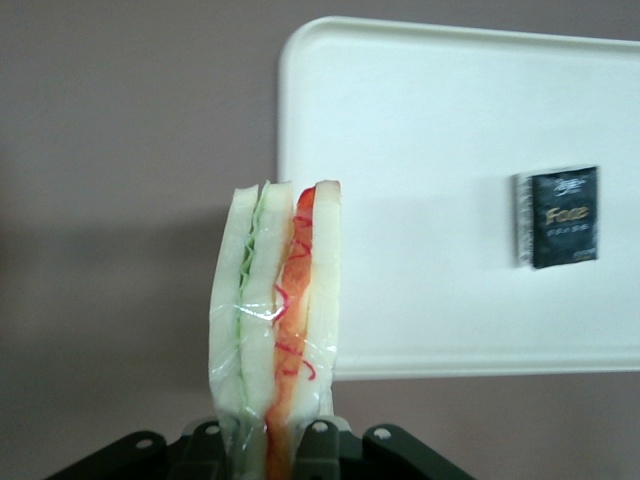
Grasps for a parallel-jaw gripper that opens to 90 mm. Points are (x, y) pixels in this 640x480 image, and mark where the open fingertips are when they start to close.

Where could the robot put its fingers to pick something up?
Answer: [[546, 165], [572, 267]]

